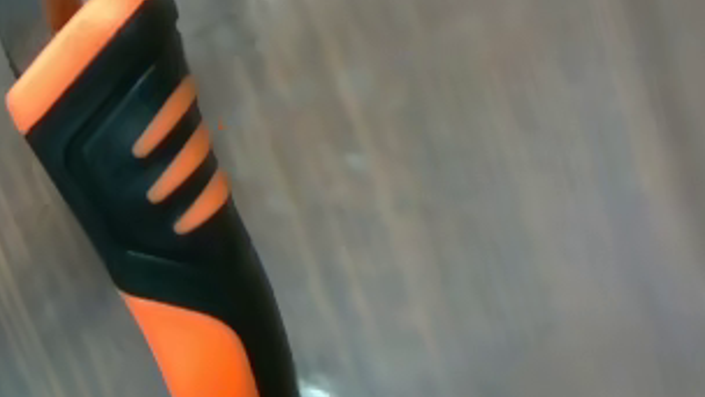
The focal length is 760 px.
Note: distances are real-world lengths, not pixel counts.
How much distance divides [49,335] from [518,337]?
9.2cm

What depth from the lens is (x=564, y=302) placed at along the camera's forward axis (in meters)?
0.156

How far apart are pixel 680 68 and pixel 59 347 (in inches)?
5.16

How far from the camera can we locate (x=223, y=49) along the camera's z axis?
0.138 metres

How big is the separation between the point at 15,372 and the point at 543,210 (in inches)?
4.25

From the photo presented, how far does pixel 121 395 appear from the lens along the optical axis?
14.5cm

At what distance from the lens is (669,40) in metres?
0.151

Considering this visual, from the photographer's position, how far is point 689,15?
0.151 metres

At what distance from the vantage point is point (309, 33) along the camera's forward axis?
0.140m

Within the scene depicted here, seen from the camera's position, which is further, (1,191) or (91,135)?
(1,191)

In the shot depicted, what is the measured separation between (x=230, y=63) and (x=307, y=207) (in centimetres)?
3.1

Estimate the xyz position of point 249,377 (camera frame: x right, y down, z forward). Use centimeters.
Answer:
(-1.0, 1.8, 7.5)

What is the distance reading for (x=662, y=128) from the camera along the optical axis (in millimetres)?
153

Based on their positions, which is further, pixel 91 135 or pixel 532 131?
pixel 532 131

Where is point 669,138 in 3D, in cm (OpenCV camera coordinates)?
(6.0, -1.2, 15.4)

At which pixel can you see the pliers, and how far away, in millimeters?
(175,293), 71 millimeters

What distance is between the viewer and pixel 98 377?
14.4cm

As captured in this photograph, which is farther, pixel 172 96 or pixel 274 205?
pixel 274 205
